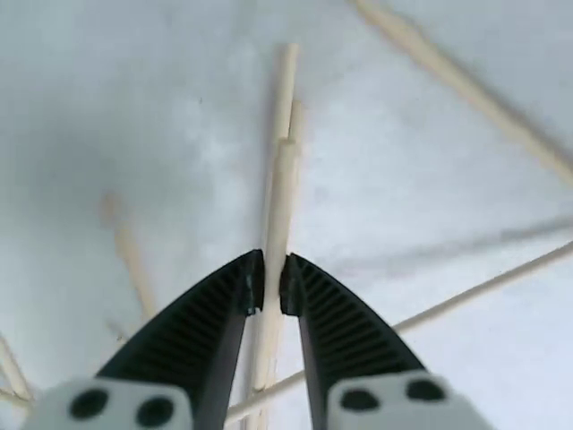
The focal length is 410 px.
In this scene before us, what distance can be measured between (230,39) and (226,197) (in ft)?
0.202

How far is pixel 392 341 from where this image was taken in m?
0.093

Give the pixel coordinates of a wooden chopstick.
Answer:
(279, 179)

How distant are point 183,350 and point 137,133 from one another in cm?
10.0

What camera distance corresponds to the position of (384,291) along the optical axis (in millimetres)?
190

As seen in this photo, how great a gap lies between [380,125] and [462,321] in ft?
0.347

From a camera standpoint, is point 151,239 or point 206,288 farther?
point 151,239

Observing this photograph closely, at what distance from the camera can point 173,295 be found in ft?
0.631

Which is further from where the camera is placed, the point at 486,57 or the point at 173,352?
the point at 486,57

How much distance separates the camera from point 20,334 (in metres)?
0.201

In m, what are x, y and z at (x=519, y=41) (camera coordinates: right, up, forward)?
(0.086, 0.060, 0.147)

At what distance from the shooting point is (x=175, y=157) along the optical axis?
0.165 m

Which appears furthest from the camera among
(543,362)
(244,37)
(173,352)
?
(543,362)

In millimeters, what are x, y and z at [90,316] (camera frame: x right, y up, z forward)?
(-92, -52, 197)

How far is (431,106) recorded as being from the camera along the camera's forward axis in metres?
0.156

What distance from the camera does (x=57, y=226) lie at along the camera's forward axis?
17.7 cm

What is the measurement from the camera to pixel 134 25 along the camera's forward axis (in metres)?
0.145

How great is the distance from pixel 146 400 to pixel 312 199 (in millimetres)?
112
